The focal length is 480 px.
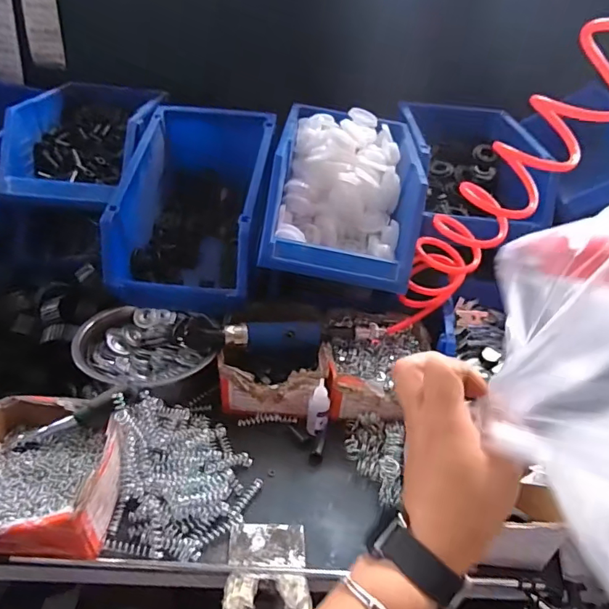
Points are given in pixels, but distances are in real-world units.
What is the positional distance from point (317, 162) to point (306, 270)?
176 millimetres

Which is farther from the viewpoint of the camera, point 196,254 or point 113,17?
point 113,17

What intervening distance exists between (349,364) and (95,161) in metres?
0.56

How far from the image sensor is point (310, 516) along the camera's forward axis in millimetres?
500

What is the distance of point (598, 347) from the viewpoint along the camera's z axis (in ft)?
0.90

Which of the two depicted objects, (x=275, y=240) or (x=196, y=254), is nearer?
(x=275, y=240)

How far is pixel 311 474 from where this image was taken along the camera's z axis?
1.788 ft

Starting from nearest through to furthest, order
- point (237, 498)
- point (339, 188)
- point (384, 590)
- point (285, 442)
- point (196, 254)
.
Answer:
point (384, 590) → point (237, 498) → point (285, 442) → point (339, 188) → point (196, 254)

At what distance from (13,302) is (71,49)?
57.3 centimetres

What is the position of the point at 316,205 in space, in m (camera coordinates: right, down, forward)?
(0.016, -0.142, 0.700)

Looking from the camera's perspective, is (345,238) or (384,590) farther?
(345,238)

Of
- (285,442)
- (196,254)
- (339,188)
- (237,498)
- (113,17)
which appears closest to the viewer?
(237,498)

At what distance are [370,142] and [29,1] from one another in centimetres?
72.5

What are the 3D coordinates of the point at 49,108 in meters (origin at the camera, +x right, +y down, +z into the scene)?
(-0.447, -0.342, 0.831)

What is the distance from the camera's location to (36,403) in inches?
20.31

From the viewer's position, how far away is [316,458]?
56.2cm

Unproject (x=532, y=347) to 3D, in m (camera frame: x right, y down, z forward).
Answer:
(0.141, 0.027, 0.300)

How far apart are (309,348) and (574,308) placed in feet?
1.29

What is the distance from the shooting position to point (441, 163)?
88.6cm

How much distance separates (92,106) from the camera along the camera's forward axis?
0.88 m

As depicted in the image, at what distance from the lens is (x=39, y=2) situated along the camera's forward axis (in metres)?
0.92

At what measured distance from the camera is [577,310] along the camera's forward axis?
11.12 inches

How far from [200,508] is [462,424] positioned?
0.31 m
